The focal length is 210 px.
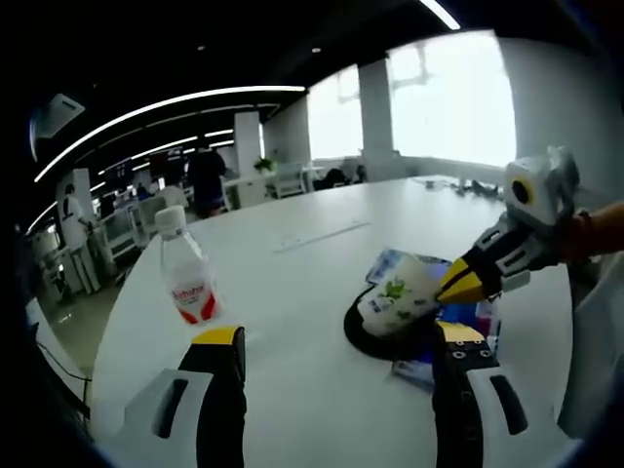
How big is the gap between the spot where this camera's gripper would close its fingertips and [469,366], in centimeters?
8.7

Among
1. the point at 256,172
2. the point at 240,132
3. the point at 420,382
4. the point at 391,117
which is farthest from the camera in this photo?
the point at 240,132

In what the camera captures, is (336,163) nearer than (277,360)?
No

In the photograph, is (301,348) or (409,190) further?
(409,190)

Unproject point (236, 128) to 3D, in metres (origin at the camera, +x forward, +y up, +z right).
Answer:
(4.551, 3.013, -2.589)

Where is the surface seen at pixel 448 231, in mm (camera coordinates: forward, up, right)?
(502, 24, 313)

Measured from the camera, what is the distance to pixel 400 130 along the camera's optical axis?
2.513 meters

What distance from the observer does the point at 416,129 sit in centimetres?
230.8

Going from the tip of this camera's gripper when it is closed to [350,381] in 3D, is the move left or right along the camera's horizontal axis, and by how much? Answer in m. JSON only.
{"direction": "right", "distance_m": 0.020}

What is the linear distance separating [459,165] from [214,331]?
105.18 inches

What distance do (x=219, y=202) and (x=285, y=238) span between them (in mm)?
2208

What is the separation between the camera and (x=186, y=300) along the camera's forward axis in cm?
15.6

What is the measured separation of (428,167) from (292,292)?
2650 millimetres

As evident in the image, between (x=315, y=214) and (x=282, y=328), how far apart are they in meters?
0.508

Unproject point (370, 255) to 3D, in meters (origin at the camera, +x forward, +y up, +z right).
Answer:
(0.418, -0.032, 0.078)

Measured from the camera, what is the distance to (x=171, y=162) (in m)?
2.177

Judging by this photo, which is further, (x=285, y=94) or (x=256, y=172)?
(x=285, y=94)

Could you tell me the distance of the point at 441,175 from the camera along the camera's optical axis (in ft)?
7.449

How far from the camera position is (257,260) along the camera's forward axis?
1.414 ft

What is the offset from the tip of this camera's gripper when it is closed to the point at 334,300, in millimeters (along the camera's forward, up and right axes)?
(173, -39, 6)

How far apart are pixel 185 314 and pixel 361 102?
358.1 cm

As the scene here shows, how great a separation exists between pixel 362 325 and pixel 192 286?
195 millimetres

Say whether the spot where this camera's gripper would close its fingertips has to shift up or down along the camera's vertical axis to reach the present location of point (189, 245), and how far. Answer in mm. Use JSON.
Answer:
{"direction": "up", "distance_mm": 46}

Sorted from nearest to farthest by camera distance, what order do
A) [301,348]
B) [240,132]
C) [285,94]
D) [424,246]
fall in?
1. [301,348]
2. [424,246]
3. [285,94]
4. [240,132]

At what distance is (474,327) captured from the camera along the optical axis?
0.647 ft

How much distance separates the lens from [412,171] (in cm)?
259.6

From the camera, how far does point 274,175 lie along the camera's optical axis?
10.138ft
